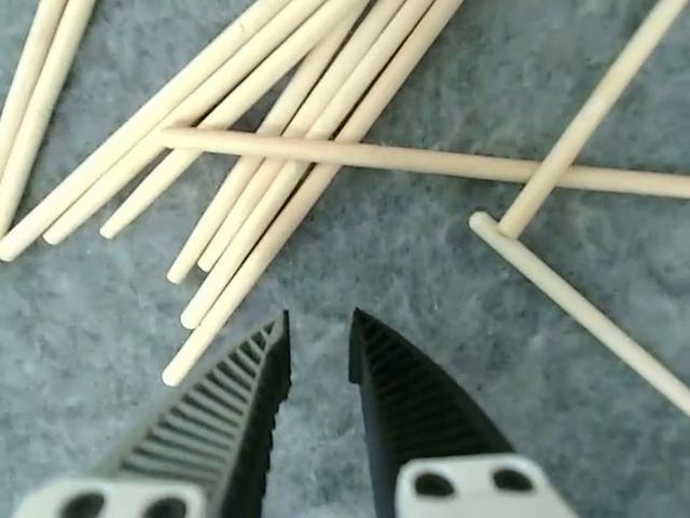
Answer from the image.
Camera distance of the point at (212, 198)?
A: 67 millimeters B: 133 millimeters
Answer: B
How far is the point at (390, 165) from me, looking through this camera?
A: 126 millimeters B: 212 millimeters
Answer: A
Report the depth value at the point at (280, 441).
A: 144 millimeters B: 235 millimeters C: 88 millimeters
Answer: A
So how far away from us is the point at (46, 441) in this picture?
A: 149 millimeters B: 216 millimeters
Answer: A
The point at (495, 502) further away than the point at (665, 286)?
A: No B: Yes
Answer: A
